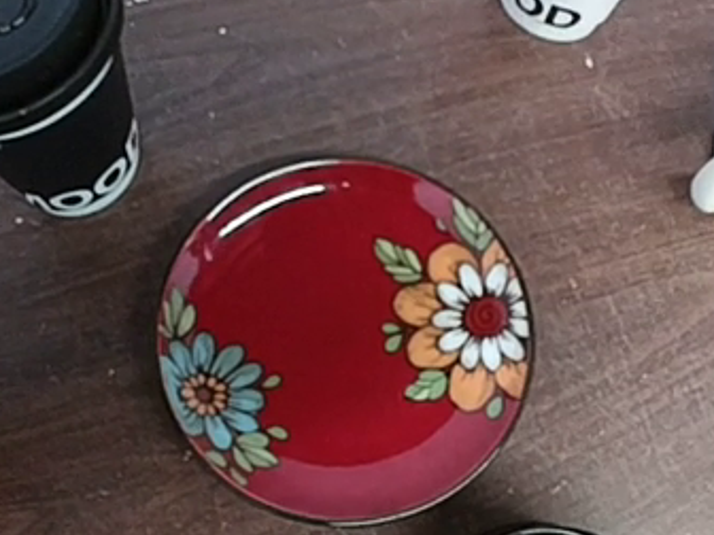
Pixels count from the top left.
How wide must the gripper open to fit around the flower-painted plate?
About 6.1 in.

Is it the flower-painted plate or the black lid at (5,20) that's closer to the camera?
Closer: the black lid

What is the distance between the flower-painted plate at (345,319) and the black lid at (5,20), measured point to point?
I'd say 7.2 in.

